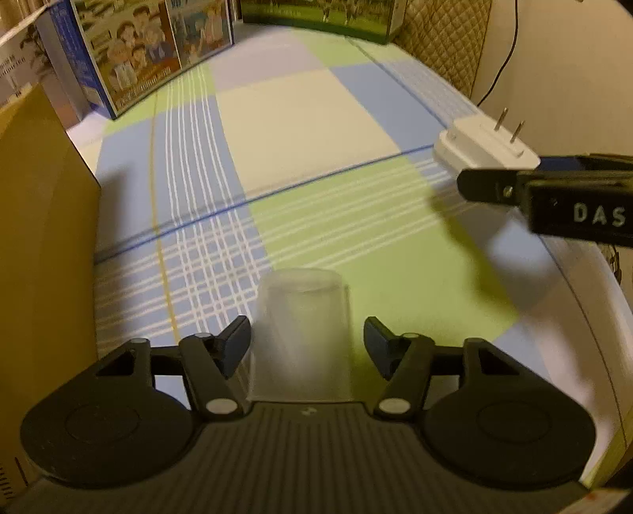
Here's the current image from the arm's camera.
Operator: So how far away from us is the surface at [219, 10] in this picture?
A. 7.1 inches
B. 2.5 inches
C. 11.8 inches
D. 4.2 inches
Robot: C
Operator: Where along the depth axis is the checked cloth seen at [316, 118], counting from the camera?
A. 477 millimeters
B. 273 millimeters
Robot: B
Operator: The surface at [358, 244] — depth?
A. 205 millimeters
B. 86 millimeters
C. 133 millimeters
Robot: A
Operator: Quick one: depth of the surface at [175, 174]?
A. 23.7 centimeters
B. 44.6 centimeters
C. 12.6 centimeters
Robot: A
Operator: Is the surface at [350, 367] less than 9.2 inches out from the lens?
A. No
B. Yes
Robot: B
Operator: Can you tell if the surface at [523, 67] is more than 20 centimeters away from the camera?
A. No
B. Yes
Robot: B
